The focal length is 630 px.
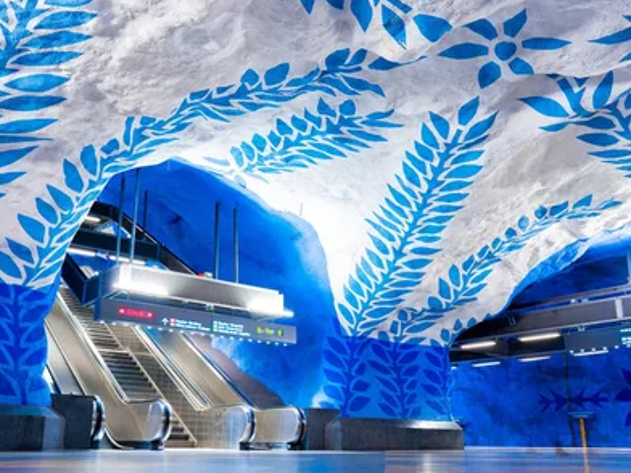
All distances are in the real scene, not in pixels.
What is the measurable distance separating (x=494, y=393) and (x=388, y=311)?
1298 cm

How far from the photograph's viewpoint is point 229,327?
42.9 ft

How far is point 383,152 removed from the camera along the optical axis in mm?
10049

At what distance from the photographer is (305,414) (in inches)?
509

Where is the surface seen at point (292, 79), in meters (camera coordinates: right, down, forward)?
(-0.29, -1.95, 7.93)

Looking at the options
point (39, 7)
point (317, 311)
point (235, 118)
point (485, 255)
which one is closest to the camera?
point (39, 7)

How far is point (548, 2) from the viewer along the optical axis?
701 centimetres

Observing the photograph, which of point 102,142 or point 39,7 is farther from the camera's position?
point 102,142

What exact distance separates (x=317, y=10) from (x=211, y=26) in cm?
113

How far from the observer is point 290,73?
7.78 metres

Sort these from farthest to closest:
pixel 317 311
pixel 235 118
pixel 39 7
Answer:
pixel 317 311 > pixel 235 118 > pixel 39 7

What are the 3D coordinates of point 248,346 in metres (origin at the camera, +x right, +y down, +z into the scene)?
(-2.14, 3.54, 20.05)

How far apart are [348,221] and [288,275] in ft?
21.6

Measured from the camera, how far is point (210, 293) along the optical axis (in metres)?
12.8

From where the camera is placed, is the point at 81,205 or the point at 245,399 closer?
the point at 81,205

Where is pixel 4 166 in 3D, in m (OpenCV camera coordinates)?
(-3.92, -0.88, 7.91)

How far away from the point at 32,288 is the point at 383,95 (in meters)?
5.72

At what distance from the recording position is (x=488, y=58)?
7975 millimetres

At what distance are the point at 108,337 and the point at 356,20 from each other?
40.8 feet

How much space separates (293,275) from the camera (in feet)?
59.5

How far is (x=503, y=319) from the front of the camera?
17630 mm

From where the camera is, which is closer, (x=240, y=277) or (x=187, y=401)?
(x=187, y=401)

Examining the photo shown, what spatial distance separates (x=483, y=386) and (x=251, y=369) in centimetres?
1020
